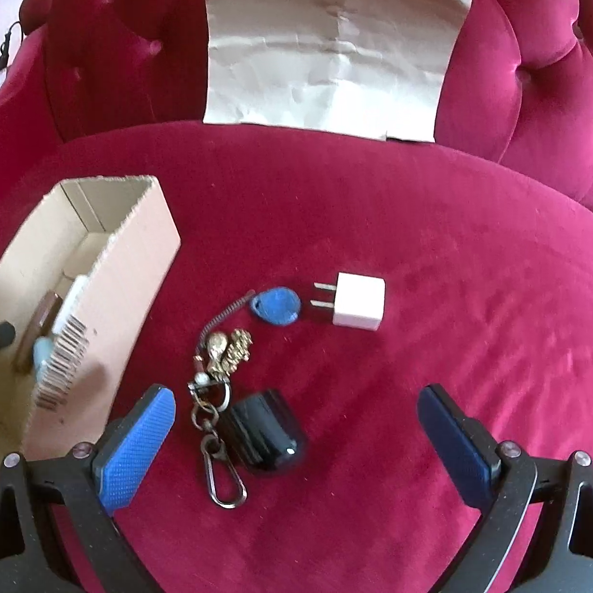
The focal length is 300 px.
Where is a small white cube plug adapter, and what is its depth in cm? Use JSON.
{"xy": [358, 300], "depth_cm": 17.6}
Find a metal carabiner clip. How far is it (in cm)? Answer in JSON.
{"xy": [213, 448], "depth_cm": 15.4}
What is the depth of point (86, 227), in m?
0.228
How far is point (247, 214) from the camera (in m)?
0.244
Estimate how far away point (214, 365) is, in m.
0.180
